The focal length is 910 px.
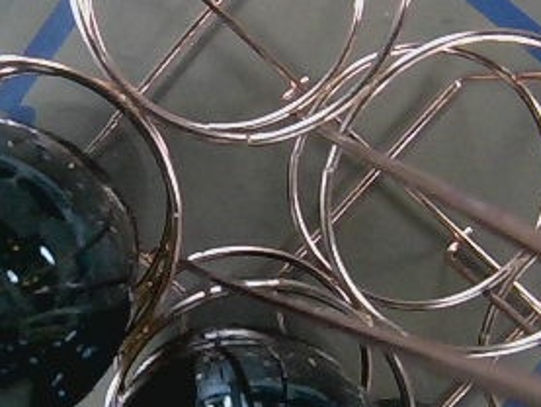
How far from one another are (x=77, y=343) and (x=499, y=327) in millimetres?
221

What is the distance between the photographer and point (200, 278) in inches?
14.04

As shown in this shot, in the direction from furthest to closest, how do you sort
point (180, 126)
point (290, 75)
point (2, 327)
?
point (290, 75)
point (180, 126)
point (2, 327)

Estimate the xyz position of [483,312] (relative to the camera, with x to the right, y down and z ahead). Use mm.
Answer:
(86, 44, 374)

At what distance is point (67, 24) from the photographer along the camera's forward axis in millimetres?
352

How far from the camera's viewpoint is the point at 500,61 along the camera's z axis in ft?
1.193

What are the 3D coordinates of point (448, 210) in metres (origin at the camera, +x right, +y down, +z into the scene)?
(0.070, 0.003, 0.369)

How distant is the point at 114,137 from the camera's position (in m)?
0.356

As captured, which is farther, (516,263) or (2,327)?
(516,263)

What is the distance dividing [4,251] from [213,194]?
0.179 m

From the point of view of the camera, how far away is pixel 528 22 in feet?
1.194

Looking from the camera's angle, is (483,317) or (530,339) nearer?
(530,339)

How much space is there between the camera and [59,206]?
0.202m

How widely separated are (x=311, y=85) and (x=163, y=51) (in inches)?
2.31

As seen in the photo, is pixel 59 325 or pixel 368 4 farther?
pixel 368 4

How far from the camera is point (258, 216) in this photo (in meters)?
0.364

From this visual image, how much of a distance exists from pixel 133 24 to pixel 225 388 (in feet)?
0.653

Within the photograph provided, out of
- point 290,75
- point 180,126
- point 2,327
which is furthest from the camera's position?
point 290,75

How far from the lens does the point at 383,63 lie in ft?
1.154

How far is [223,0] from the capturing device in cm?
35.5

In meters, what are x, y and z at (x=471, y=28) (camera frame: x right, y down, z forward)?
(0.076, -0.066, 0.362)

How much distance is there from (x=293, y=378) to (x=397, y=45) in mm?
195

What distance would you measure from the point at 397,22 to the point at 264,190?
0.263ft
